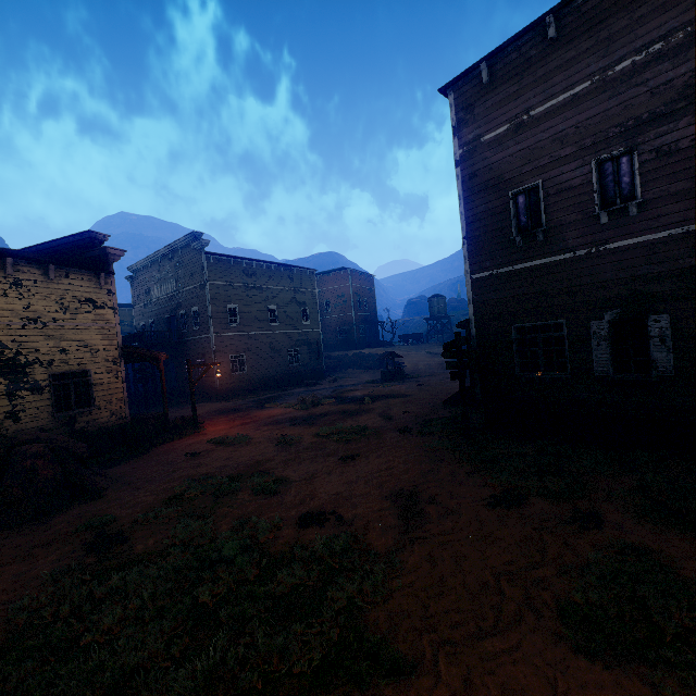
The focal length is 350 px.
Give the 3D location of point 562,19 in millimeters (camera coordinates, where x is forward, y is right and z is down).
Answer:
(8773, 5415, -8294)

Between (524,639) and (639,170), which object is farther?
(639,170)

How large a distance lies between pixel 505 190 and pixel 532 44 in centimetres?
367

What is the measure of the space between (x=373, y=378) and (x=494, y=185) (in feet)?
72.1

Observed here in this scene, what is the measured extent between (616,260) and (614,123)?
10.4 feet

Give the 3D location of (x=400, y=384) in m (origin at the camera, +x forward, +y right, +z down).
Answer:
(24.80, 3.76, 2.60)

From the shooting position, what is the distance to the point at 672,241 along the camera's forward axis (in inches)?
300

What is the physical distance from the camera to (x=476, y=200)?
1083cm

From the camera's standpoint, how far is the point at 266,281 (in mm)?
30656

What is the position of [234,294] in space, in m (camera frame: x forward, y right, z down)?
(28.00, -9.14, -4.33)

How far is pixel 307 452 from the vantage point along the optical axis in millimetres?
11141

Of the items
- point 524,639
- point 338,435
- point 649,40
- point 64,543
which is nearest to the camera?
point 524,639

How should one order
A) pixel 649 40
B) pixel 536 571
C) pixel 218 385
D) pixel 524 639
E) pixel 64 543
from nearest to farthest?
pixel 524 639 < pixel 536 571 < pixel 64 543 < pixel 649 40 < pixel 218 385

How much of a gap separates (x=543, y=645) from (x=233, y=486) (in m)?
7.05

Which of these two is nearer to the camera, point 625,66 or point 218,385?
point 625,66

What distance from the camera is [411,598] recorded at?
439cm

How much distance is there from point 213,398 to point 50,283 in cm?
1603

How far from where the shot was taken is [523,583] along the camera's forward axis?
4.41 metres

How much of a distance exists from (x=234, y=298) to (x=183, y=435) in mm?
14884

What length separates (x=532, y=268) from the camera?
9.77 meters

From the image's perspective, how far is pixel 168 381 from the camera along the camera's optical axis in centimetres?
3108

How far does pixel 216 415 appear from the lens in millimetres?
19672

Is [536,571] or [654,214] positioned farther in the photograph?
[654,214]
